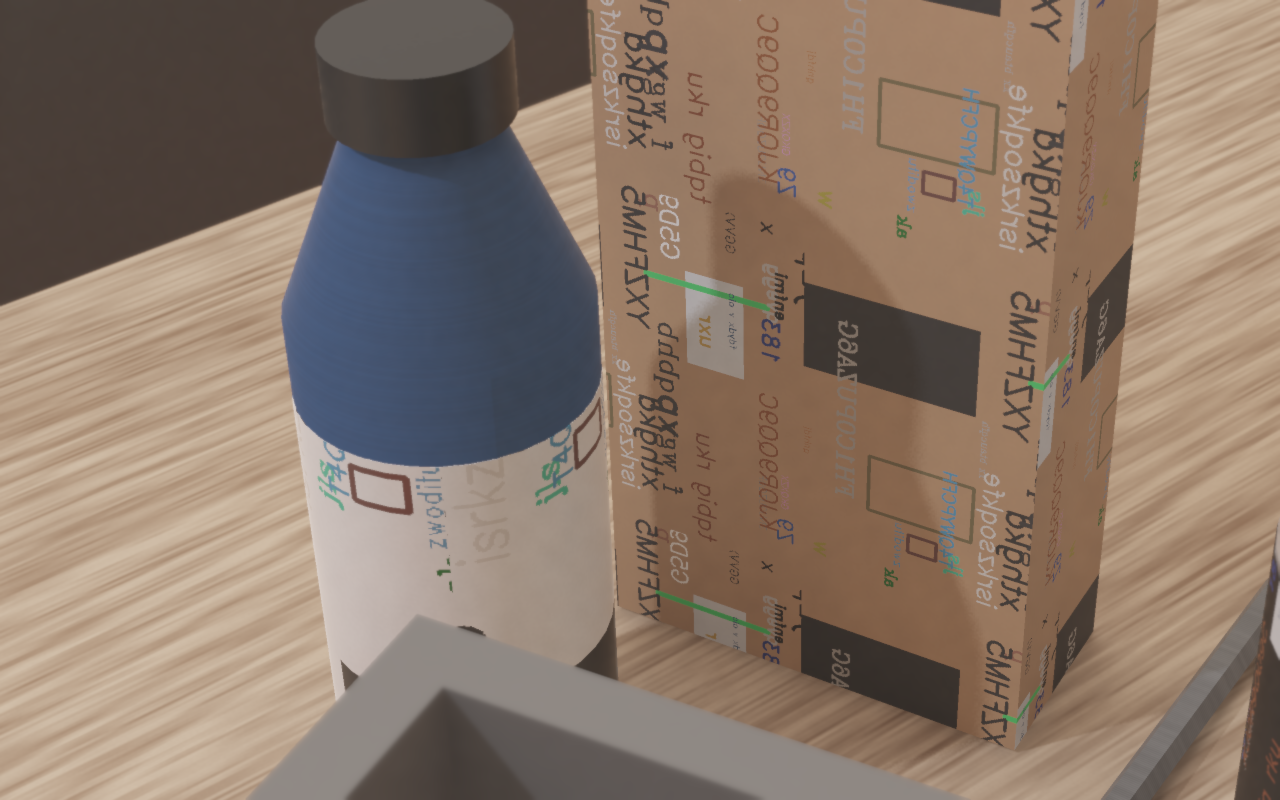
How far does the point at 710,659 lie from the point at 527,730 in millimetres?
262

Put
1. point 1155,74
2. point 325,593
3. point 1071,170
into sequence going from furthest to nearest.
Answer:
point 1155,74
point 325,593
point 1071,170

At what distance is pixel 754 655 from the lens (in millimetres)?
462

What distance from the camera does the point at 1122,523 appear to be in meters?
0.49

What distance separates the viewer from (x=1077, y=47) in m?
0.36

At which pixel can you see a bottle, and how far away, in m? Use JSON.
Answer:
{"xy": [445, 354], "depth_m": 0.354}

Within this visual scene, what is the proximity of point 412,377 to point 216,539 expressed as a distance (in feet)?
0.52

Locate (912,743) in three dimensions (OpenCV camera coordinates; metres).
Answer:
(0.052, 0.065, 0.441)

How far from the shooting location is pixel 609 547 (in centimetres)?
40.2

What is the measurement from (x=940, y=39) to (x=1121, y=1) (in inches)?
1.19

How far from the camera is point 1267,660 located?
0.30m

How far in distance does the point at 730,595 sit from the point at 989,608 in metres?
0.06

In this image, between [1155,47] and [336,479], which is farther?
[1155,47]

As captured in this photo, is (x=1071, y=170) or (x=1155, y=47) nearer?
(x=1071, y=170)

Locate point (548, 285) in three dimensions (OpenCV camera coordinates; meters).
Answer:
(-0.014, -0.018, 0.361)

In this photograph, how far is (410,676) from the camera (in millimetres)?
206

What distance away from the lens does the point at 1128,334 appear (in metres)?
0.55

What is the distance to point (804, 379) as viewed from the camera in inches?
16.43
